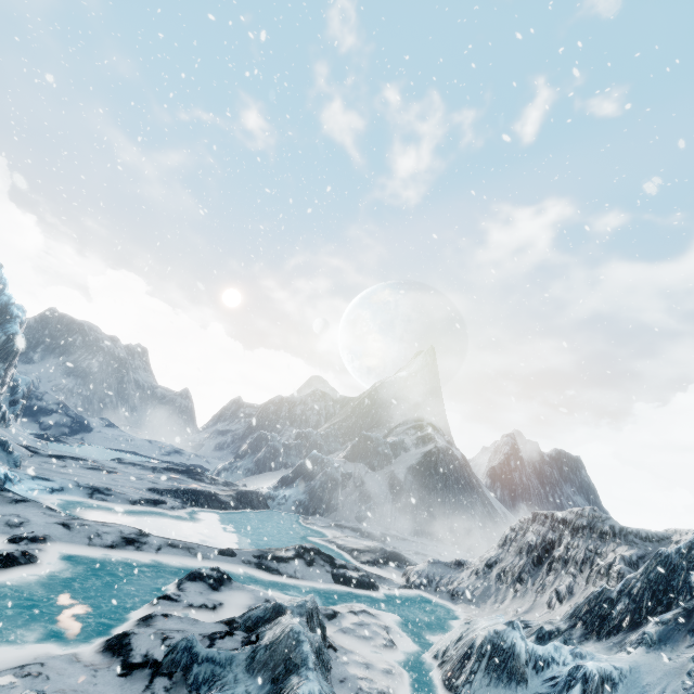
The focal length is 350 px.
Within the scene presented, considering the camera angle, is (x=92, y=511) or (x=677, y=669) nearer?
(x=677, y=669)

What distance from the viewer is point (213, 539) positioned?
17.0 meters

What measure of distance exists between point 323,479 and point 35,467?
23.2 metres

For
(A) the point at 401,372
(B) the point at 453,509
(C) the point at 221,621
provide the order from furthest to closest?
(A) the point at 401,372 → (B) the point at 453,509 → (C) the point at 221,621

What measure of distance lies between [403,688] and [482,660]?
1894 mm

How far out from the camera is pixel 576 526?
51.8ft

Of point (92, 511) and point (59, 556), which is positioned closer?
point (59, 556)

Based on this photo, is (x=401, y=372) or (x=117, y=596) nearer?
(x=117, y=596)

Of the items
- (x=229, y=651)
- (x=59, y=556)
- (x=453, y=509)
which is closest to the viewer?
(x=229, y=651)

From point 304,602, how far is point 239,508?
833 inches

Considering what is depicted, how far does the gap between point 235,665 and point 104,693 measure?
1.88 meters

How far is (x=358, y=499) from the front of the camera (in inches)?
1446

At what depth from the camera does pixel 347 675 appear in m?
7.20

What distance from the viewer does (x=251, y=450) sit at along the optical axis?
161 feet

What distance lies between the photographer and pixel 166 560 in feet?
38.7

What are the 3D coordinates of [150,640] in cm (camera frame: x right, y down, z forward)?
(-359, 535, 632)

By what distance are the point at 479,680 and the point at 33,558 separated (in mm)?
11324

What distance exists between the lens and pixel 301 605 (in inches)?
301

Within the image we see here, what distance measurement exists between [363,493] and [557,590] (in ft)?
83.1

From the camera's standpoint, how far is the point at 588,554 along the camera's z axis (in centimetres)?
1450

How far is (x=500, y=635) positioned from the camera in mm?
8312

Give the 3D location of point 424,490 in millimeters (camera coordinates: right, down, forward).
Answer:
(8581, 15903, 38406)

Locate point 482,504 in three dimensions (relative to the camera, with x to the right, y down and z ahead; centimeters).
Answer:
(1531, 1789, 3934)
